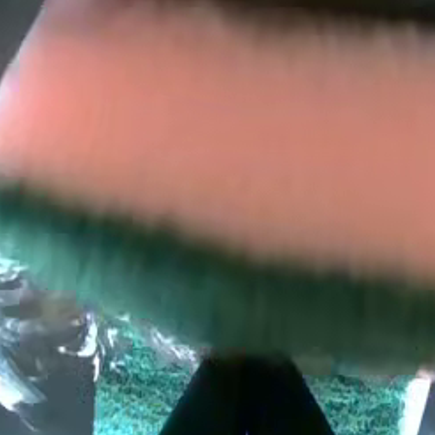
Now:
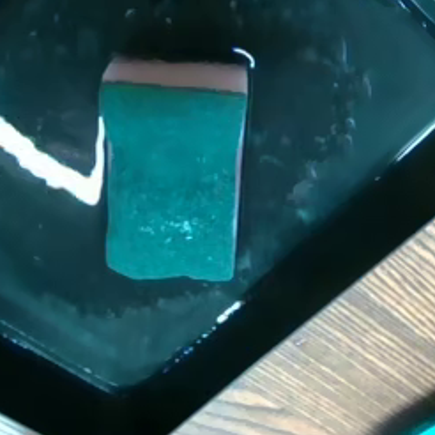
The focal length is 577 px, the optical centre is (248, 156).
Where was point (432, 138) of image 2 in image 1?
out of view
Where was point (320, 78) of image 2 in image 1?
out of view
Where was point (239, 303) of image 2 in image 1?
out of view
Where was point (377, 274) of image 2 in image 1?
out of view
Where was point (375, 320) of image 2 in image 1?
out of view
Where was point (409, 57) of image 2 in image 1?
out of view
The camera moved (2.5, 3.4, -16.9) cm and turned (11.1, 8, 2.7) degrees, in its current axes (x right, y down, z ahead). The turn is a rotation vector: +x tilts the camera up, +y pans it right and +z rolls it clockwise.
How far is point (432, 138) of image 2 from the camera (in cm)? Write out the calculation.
Same point in image 1: out of view, so can't triangulate
Depth ≈ 24.8 cm
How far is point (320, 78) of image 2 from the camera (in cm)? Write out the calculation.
Same point in image 1: out of view, so can't triangulate
Depth ≈ 23.7 cm
